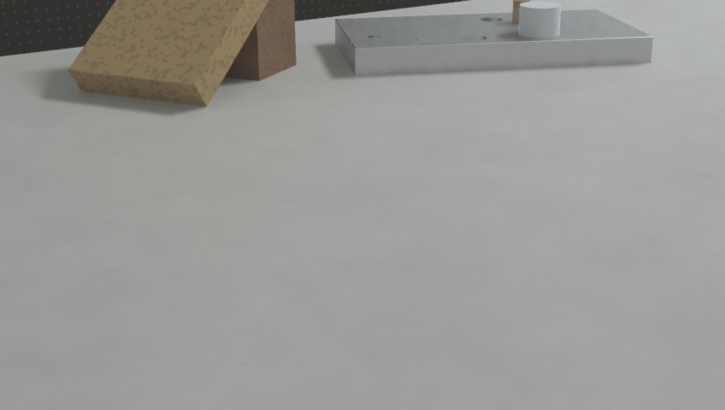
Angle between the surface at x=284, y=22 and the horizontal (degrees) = 90 deg
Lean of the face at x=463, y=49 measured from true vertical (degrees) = 1 deg
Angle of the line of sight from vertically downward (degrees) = 69 deg
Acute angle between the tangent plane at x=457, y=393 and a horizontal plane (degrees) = 0 deg
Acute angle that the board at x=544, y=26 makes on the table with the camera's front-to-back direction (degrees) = 82 deg
